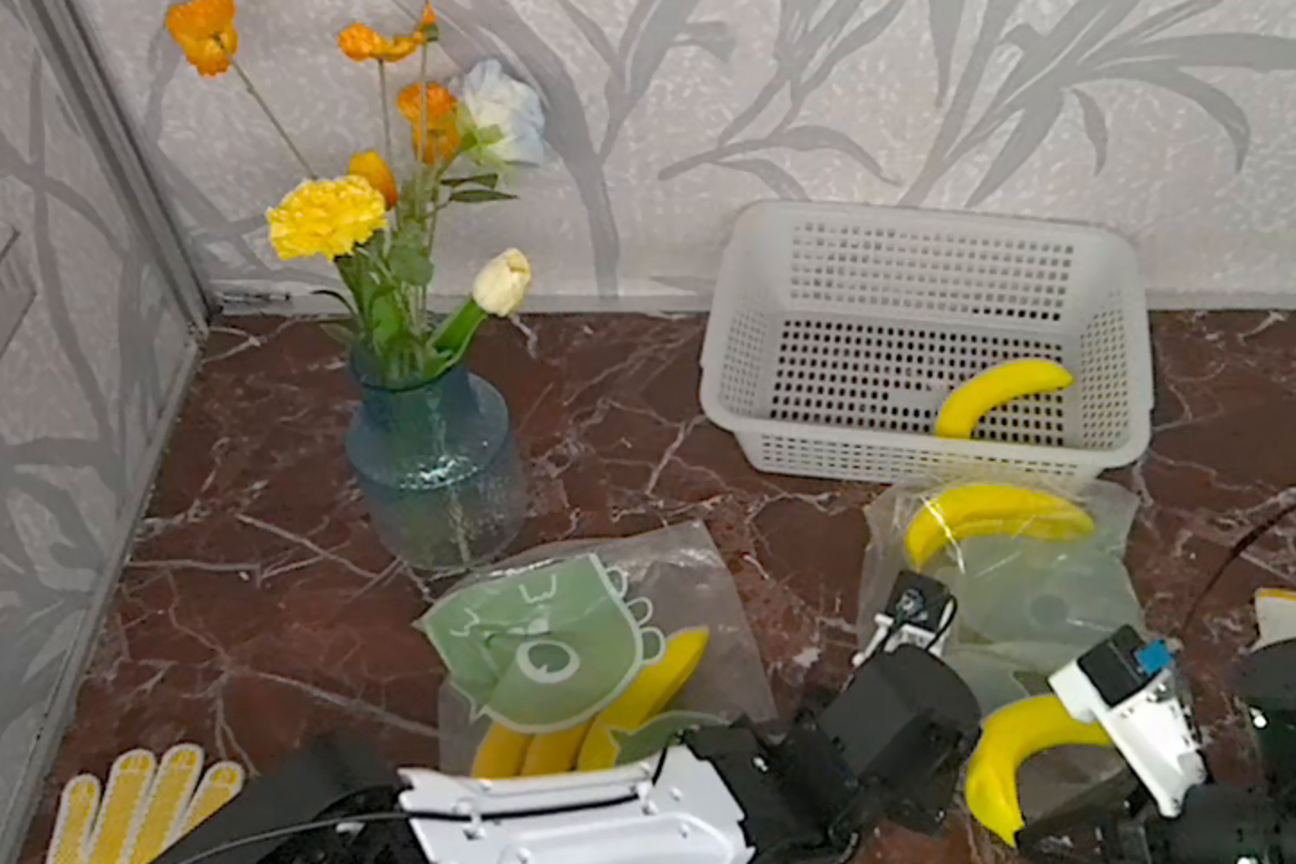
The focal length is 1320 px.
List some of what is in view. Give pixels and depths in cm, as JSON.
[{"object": "blue glass vase", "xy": [436, 463], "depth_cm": 96.6}, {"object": "artificial flower bouquet", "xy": [402, 330], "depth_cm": 95.5}]
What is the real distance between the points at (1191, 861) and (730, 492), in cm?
52.7
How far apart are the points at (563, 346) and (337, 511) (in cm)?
25.1
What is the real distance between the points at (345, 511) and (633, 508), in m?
0.238
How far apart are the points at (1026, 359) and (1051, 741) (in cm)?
45.9
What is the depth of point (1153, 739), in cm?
68.0
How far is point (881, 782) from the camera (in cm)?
67.5
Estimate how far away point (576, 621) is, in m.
0.971
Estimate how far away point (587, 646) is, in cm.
94.7
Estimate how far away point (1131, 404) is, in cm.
102.5
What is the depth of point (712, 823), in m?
0.593
